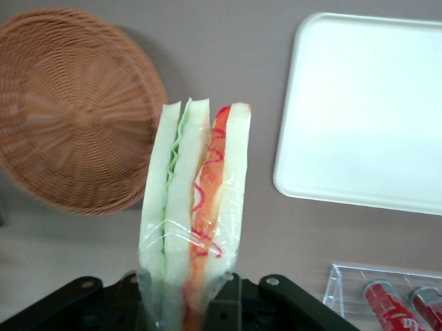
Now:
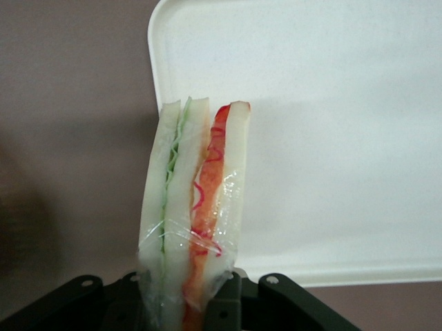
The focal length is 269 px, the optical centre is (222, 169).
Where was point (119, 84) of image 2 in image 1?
[272, 57]
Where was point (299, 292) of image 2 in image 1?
on the gripper
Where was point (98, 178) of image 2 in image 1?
hidden
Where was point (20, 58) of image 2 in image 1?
[219, 31]
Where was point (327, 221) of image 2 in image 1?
[371, 165]
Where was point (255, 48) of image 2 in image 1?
[357, 52]
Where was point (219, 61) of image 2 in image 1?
[334, 55]
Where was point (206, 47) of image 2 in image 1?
[329, 46]
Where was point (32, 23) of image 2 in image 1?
[234, 14]
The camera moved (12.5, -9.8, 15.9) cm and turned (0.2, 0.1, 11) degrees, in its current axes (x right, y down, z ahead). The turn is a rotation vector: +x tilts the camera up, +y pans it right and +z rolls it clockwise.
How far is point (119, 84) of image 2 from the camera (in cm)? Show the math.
Same point in image 1: (272, 57)
Lens distortion: small
With the camera's turn undone = (272, 57) rotated by (-0.2, -0.1, -11) degrees = (249, 51)
Shift in x = 249 - 119 = 130 px
Pixels from centre = 249 - 222 = 27 px
Depth = (focal length * move right - pixels from centre * move ahead) / shift = (269 * 12.5 - 27 * 15.9) / 130 = (3362.5 - 429.3) / 130 = 2933.2 / 130 = 22.6 cm
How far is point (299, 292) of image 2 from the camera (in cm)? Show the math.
Same point in image 1: it moves with the camera, so can't triangulate
Depth: about 10.5 cm
